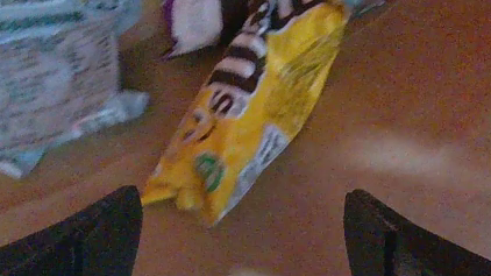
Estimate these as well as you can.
- the yellow packet offset from the gripper tips along pointing direction: 3.8 cm
